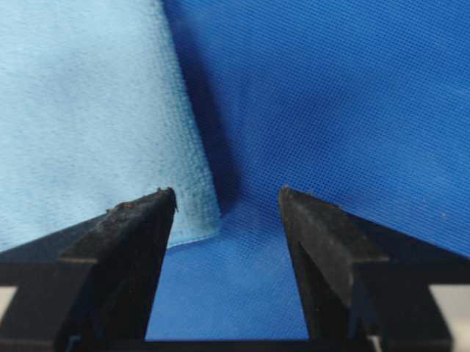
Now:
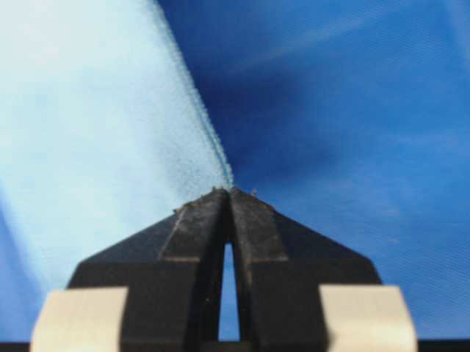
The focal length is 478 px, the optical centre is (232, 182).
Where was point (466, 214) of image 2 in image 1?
out of view
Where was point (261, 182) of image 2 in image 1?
[298, 144]
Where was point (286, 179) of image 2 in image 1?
[328, 142]
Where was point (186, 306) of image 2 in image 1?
on the gripper
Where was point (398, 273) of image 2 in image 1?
hidden
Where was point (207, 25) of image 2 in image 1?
out of view
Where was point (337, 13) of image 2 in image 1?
out of view
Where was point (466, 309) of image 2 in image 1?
out of view
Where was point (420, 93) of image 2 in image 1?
out of view
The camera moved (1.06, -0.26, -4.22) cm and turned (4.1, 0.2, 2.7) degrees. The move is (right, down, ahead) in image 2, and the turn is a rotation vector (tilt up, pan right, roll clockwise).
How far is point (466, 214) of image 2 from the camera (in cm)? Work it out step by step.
In image 1: out of view, so can't triangulate
Estimated depth ≈ 22.6 cm
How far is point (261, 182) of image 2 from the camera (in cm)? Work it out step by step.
In image 1: (298, 144)
Lens distortion: small
With the camera's turn undone = (298, 144) rotated by (-4.1, -0.2, -2.7) degrees = (295, 175)
Parallax in x = 295 − 261 = 34 px
Pixels from centre = 295 − 232 = 63 px
Depth = (focal length × move right − pixels from centre × move ahead) ÷ parallax = (478 × 1.06 − 63 × (-4.22)) ÷ 34 = (506.68 − (-265.86)) ÷ 34 = 772.54 ÷ 34 = 22.7 cm
